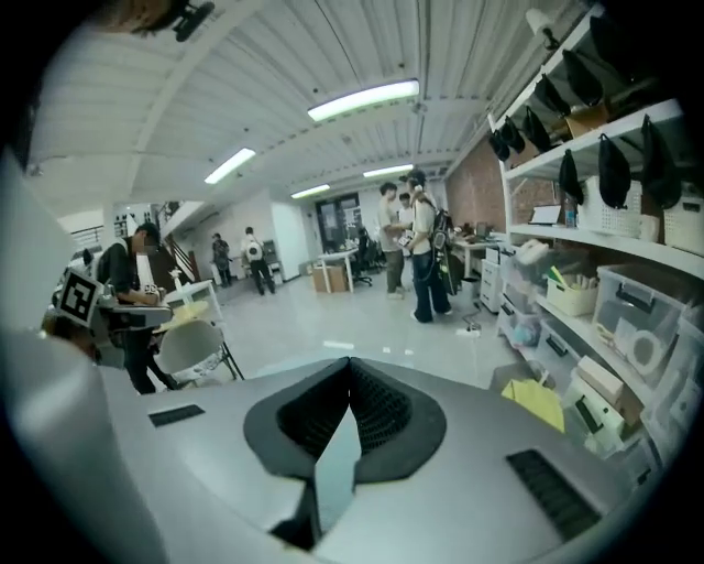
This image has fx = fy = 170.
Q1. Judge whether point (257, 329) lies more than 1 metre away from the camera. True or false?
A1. true

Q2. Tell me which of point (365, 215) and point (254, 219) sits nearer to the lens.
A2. point (254, 219)

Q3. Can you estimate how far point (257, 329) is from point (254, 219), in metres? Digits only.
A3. 3.48

